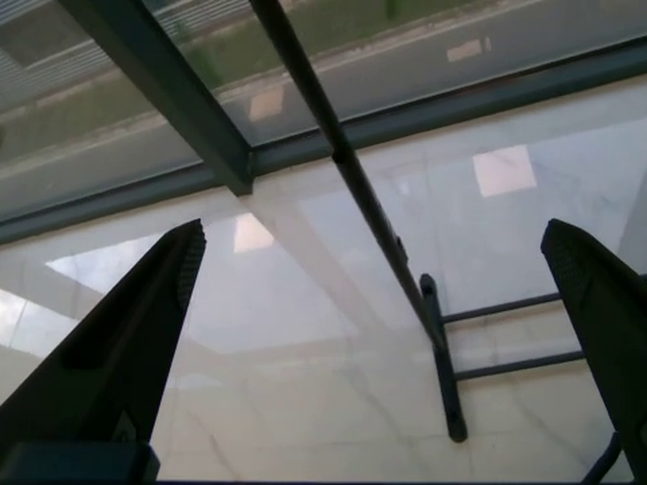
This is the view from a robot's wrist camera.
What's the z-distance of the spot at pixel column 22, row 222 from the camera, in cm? 181.0 cm
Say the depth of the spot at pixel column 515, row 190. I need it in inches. 48.2 in
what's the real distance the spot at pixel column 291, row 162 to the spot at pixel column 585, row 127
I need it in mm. 900 mm
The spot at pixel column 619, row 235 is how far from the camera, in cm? 108.3 cm
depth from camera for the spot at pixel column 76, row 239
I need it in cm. 173.8 cm
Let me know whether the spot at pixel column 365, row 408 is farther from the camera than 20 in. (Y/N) Y
